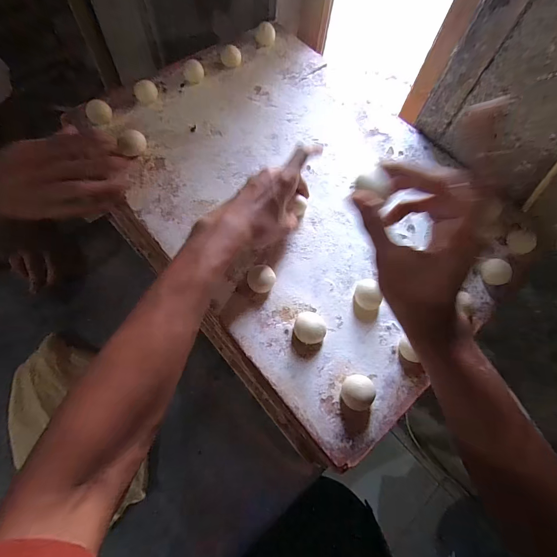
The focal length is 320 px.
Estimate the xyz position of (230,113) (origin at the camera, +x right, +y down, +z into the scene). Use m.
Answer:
(-0.075, -0.256, 0.489)

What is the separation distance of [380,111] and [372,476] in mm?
1298

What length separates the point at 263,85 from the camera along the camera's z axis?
0.52m

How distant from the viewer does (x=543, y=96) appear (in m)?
0.37

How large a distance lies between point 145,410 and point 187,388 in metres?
0.30

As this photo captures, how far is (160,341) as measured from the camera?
251 mm

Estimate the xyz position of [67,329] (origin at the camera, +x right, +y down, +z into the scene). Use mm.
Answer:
(-411, 100, 613)

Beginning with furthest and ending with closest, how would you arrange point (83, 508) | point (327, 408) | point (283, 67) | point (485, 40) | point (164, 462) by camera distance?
1. point (283, 67)
2. point (164, 462)
3. point (485, 40)
4. point (327, 408)
5. point (83, 508)

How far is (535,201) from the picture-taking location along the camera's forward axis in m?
0.43

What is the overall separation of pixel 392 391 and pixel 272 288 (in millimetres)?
173

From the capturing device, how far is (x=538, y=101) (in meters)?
0.37

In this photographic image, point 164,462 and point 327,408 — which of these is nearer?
point 327,408

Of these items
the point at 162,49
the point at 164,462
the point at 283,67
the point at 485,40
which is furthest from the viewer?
the point at 162,49

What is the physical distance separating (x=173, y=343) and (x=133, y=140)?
31.9 centimetres

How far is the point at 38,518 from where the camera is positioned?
0.18 m

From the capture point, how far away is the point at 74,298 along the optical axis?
62.7 centimetres

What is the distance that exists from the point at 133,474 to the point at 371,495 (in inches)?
50.93

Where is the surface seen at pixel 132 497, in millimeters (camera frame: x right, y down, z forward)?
(-210, 315, 453)

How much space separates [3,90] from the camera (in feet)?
1.88

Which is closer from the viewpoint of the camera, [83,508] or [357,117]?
[83,508]

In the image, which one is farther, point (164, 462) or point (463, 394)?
point (164, 462)

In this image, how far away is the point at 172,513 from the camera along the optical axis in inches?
18.27

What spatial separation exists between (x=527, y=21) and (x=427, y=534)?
141.5 cm
